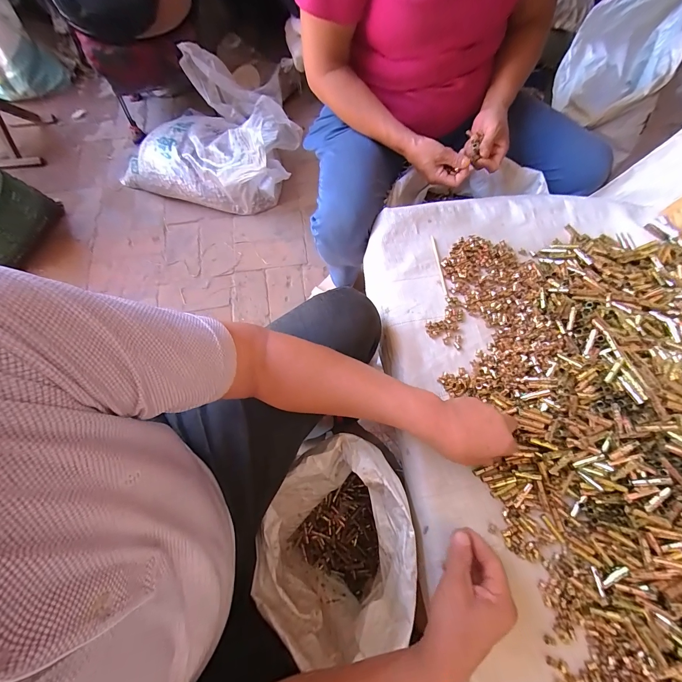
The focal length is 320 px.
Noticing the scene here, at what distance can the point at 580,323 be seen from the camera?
1.644 ft

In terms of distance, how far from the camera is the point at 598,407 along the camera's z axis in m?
0.442

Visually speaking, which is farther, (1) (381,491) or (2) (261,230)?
(2) (261,230)

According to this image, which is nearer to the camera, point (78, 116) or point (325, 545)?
point (325, 545)

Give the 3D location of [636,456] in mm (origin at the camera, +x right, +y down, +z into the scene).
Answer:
(390, 153, 421)

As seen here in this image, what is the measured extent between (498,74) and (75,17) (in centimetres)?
102.9

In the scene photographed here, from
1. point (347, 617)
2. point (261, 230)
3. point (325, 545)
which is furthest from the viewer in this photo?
point (261, 230)

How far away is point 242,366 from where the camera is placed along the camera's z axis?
348mm

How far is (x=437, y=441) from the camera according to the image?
0.376 m

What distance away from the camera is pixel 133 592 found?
225 millimetres

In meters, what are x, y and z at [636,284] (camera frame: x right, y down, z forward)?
(0.503, -0.095, 0.543)

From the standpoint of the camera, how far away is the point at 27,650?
154 mm

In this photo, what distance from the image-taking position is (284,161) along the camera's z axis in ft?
3.658

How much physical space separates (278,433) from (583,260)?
1.964ft

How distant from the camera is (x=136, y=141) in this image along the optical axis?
113.9cm

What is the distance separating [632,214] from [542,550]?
0.660 meters

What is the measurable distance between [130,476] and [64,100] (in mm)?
1581

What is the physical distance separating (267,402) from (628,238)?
28.91 inches

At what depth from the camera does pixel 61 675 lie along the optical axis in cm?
17.2

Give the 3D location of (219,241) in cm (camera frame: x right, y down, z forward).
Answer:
(-39.9, -32.6, 104.6)

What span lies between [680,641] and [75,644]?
1.997ft

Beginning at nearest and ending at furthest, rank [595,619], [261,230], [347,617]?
1. [595,619]
2. [347,617]
3. [261,230]

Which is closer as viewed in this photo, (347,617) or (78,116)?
(347,617)
